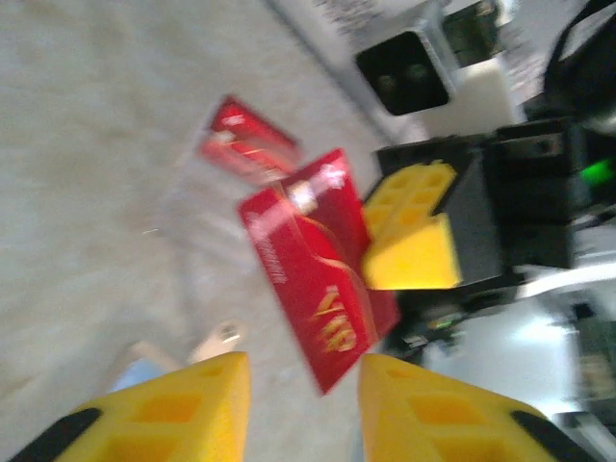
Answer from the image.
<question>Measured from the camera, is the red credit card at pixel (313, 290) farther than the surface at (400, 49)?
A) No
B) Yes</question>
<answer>A)</answer>
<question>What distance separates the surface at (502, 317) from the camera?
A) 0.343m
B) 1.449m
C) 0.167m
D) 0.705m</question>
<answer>D)</answer>
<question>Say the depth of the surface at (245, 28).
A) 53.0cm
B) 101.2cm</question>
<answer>A)</answer>
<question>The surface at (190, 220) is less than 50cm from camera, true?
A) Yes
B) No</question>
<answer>A)</answer>
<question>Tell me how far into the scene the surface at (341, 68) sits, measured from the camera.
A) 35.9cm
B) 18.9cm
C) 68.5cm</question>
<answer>C)</answer>
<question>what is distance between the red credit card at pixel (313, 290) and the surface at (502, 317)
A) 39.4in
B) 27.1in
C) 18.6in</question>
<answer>B)</answer>
